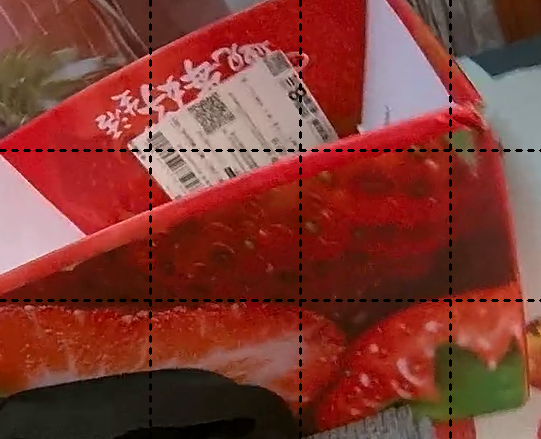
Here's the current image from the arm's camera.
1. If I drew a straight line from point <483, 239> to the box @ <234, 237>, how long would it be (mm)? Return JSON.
{"estimate_mm": 72}
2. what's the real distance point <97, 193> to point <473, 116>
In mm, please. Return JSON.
{"estimate_mm": 346}
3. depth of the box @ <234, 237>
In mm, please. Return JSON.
{"estimate_mm": 157}
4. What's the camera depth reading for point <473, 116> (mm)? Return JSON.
{"estimate_mm": 131}
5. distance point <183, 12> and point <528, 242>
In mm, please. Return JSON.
{"estimate_mm": 488}
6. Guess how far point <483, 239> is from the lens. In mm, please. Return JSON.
{"estimate_mm": 152}
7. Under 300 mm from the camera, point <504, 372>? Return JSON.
{"estimate": true}
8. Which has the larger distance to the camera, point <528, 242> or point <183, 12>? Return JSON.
{"estimate": "point <183, 12>"}
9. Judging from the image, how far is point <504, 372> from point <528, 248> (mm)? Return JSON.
{"estimate_mm": 103}
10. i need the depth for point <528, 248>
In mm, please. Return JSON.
{"estimate_mm": 266}
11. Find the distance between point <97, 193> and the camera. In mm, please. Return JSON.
{"estimate_mm": 422}
